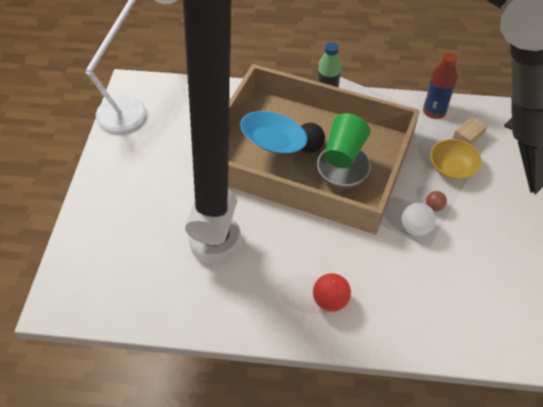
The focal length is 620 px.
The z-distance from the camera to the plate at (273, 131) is 133 centimetres.
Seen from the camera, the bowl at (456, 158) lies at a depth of 136 centimetres.
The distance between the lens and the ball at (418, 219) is 120 centimetres.
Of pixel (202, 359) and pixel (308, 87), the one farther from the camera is pixel (202, 359).
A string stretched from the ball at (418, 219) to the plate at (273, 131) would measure 36 centimetres.
